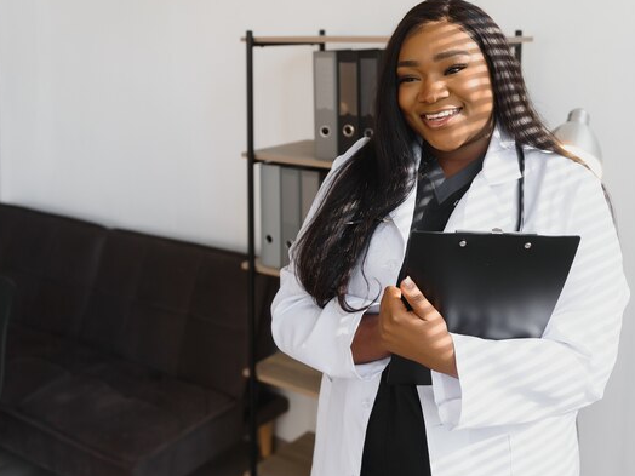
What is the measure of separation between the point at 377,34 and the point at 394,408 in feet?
5.11

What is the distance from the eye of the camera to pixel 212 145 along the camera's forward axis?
331 centimetres

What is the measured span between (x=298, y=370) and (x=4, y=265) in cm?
174

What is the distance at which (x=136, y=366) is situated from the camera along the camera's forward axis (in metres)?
3.31

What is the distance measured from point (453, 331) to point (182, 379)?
6.57 ft

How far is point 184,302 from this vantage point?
10.6 ft

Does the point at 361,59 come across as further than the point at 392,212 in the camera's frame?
Yes

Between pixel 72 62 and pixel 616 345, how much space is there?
298cm

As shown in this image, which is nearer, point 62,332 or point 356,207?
point 356,207

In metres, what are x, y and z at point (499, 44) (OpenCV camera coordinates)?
(0.31, -0.32, 1.42)

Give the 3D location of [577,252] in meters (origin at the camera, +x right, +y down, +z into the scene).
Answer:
(0.41, 0.02, 1.33)

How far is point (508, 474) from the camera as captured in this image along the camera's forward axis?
1441 mm

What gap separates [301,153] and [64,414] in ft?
4.05

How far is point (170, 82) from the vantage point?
3.38m

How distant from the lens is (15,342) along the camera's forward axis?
3528mm

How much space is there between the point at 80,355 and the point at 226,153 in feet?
3.29

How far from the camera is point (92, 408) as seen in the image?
2.95 m

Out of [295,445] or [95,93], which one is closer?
[295,445]

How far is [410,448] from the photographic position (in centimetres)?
146

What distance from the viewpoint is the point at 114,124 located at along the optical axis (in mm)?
3639

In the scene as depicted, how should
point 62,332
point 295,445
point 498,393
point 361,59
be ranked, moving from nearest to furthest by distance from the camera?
point 498,393 < point 361,59 < point 295,445 < point 62,332

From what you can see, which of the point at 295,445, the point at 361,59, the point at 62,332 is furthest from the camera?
the point at 62,332

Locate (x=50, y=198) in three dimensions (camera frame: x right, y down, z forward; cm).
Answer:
(-125, -19, 399)
